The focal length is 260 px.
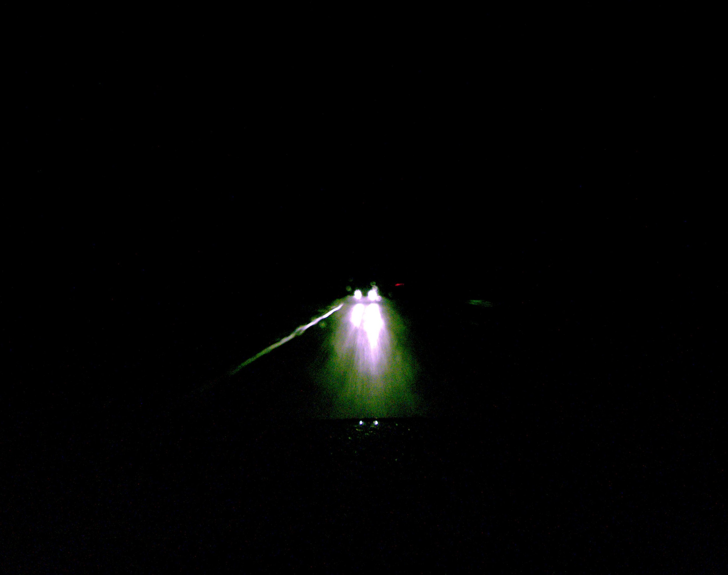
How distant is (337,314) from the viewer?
16009 mm

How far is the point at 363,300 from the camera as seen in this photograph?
3048 centimetres

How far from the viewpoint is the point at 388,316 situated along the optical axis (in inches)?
561

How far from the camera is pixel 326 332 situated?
32.3 ft

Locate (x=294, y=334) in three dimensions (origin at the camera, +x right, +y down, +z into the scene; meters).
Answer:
(-2.49, 1.56, 9.01)

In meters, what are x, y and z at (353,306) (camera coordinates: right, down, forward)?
(-1.07, 1.41, 22.89)

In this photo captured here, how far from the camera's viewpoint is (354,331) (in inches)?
394

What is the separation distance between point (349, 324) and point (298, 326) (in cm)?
242

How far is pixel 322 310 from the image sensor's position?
56.5ft

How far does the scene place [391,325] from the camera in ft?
36.0

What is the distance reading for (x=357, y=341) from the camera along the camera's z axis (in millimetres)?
8010

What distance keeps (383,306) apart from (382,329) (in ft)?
39.6

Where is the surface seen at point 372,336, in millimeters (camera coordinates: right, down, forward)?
(229, 1588, 8867)

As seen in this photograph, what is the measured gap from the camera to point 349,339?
8367mm
